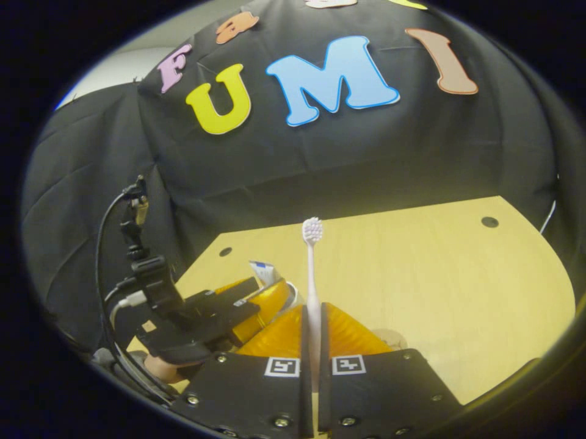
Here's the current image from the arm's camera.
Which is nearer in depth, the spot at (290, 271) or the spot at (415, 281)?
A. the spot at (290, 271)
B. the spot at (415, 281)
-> B
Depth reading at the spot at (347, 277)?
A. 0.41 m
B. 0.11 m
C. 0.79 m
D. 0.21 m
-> A
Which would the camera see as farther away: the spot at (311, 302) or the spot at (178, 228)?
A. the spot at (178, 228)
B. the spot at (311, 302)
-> A
